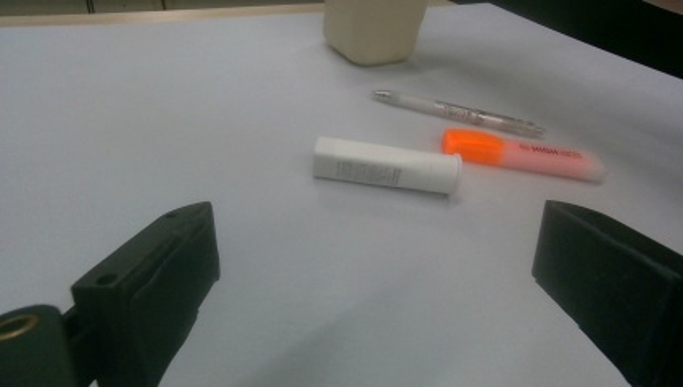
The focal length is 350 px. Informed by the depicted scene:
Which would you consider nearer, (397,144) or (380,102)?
(397,144)

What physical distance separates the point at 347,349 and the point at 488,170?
0.170m

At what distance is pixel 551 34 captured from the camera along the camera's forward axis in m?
0.523

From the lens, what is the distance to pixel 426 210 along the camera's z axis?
0.212 m

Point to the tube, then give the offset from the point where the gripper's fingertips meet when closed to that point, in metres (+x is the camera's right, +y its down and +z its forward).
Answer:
[387,166], offset (0.018, -0.024, 0.096)

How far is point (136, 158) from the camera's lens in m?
0.209

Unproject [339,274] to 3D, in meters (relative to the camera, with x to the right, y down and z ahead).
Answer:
(-0.001, 0.039, 0.170)

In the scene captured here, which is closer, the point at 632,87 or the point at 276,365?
the point at 276,365

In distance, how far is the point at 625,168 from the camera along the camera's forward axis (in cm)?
28.1

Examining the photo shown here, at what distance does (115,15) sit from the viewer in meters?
0.418

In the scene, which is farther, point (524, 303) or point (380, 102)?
point (380, 102)

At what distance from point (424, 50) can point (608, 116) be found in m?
0.201

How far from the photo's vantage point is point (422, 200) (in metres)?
0.218

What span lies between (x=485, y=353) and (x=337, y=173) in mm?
123

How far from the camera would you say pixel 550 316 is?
170 millimetres

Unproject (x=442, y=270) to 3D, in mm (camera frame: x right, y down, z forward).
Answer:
(52, 40, 181)

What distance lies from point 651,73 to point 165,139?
0.586 meters

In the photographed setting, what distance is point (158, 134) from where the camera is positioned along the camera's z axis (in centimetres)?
22.9
